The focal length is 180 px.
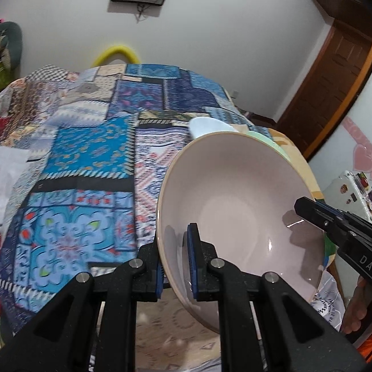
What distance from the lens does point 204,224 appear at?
138mm

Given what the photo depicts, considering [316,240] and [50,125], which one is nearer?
[316,240]

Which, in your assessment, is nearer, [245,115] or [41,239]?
[41,239]

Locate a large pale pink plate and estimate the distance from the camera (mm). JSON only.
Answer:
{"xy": [235, 200], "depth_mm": 155}

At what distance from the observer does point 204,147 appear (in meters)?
0.12

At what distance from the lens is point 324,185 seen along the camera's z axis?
3.508 feet

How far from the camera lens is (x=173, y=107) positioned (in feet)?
1.93

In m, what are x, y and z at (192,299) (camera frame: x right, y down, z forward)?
(0.004, 0.058, 0.077)

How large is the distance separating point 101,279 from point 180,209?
6.7 centimetres

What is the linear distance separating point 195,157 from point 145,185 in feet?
0.59

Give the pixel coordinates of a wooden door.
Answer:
(334, 85)

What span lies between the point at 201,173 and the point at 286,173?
0.09 m

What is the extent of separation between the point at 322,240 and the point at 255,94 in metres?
2.13

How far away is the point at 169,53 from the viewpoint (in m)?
1.18

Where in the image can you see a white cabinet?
(355, 188)

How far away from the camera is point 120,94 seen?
1.823ft

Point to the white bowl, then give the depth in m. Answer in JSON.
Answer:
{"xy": [206, 125], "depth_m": 0.385}

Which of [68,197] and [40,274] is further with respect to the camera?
[68,197]

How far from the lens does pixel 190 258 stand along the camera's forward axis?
8.5cm

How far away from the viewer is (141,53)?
111.2 centimetres

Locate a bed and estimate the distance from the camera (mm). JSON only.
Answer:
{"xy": [78, 142], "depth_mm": 298}

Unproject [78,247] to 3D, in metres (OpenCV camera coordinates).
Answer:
(-0.141, 0.082, 0.190)
